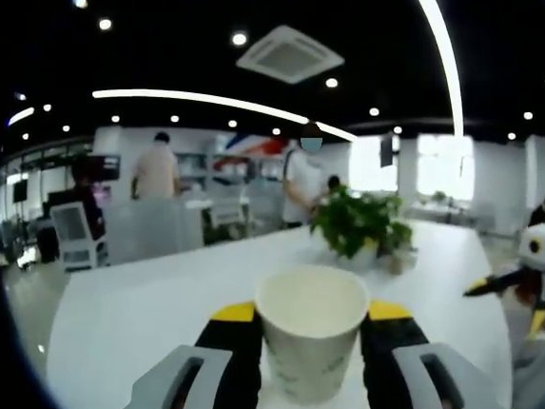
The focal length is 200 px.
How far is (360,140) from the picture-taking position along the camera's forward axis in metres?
5.654

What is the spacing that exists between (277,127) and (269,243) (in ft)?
19.350

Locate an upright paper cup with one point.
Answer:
(311, 339)

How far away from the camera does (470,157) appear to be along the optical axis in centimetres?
308.6

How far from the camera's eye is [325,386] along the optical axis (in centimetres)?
7.8

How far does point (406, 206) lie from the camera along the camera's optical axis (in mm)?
4412

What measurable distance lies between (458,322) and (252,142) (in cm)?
613.9

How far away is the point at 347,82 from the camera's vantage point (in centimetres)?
305.2

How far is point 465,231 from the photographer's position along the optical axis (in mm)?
1007

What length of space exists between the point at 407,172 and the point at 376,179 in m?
0.994

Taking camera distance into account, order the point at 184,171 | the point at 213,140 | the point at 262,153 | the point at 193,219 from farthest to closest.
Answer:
1. the point at 262,153
2. the point at 213,140
3. the point at 184,171
4. the point at 193,219

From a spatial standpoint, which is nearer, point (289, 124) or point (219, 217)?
point (219, 217)

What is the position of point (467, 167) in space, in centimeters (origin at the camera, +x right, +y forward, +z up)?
(472.2, 318.4, 102.9)

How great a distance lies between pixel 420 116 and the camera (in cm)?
333.1

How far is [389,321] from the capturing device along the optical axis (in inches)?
2.50

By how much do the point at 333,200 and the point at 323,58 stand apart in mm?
1941

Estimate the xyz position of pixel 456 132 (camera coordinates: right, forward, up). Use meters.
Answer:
(4.097, 2.985, 1.784)

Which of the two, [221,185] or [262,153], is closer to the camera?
[221,185]

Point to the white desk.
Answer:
(142,315)
